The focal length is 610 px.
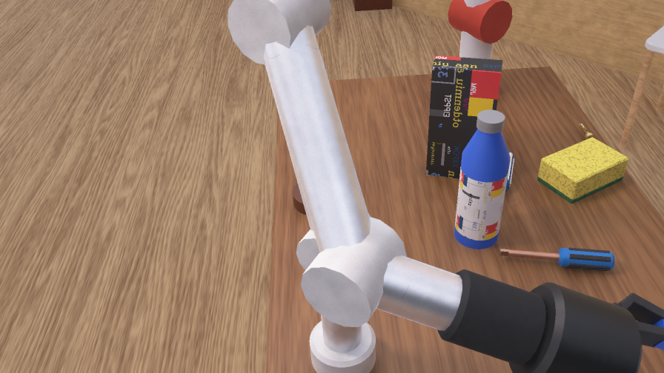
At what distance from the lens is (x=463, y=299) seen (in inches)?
15.82

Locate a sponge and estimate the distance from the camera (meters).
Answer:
(582, 169), 0.830 meters

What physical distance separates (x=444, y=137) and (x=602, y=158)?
0.721 ft

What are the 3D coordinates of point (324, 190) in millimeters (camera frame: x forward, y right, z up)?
(406, -5, -3)

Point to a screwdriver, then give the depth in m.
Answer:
(570,257), 0.725 m

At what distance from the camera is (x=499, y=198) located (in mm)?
730

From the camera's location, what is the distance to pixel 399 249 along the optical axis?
0.417 metres

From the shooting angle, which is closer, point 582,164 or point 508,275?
point 508,275

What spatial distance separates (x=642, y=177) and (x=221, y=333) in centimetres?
166.9

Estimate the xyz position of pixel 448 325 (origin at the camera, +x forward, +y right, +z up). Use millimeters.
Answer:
(408, 77, -92)

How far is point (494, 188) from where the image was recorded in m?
0.715

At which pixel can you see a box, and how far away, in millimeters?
[458, 108], 821 millimeters

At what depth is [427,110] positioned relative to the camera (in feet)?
3.435

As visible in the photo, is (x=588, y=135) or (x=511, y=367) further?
(x=588, y=135)

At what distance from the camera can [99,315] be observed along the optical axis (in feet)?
6.300

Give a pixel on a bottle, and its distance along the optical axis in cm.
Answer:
(482, 183), 71.1 cm

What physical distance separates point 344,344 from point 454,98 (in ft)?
1.229

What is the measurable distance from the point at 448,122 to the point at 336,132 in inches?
17.84

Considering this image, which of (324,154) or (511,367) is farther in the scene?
(511,367)

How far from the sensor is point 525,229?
2.620 feet

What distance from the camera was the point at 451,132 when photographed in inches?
33.31
